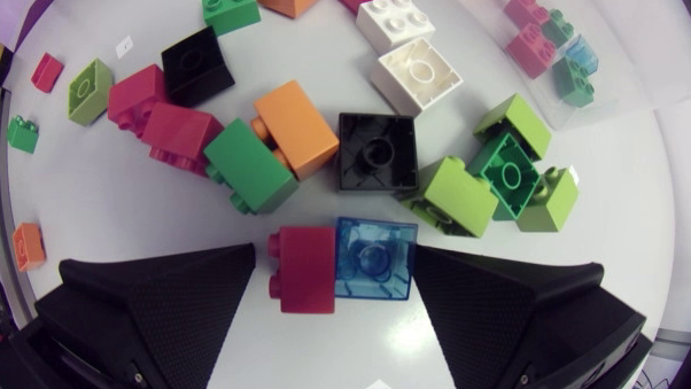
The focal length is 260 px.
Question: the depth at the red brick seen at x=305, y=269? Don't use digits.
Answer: three inches

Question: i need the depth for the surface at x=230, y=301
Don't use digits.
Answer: three inches

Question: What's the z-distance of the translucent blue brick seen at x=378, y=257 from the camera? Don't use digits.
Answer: four inches

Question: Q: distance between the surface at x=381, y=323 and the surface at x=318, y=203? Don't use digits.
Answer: three inches

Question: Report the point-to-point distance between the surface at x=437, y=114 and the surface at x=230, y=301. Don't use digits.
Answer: five inches

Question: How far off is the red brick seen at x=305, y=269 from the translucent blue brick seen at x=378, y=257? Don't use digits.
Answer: one inch

